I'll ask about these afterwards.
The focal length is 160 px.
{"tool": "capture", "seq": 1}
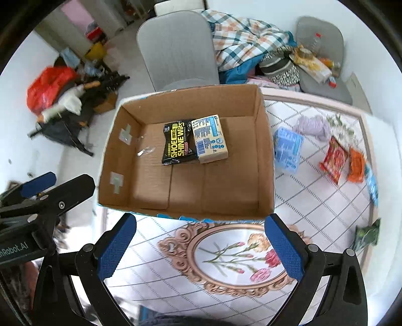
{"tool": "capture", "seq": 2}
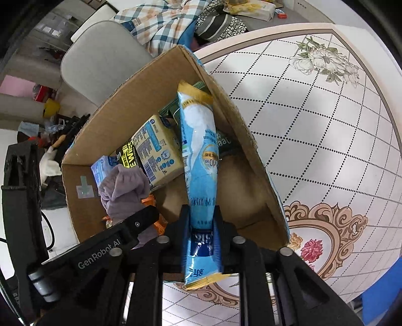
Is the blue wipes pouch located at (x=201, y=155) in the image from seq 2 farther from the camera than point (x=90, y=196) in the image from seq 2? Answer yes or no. no
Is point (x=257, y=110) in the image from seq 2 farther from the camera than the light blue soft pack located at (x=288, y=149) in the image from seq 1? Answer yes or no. no
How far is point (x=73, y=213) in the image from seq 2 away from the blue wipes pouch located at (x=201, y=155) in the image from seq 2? 11.8 inches
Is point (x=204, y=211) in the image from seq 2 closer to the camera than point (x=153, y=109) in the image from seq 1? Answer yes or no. yes
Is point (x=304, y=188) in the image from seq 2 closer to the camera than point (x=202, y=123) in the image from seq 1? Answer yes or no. yes
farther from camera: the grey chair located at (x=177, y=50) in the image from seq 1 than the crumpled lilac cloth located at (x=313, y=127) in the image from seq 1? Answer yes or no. yes
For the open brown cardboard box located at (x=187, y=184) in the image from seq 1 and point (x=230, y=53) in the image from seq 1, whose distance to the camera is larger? point (x=230, y=53) in the image from seq 1
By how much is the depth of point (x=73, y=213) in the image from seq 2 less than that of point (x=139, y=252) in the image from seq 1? 4.6 inches
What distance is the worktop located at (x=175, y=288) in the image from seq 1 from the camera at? 11.8 inches
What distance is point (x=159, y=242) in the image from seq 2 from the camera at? 2.8 inches
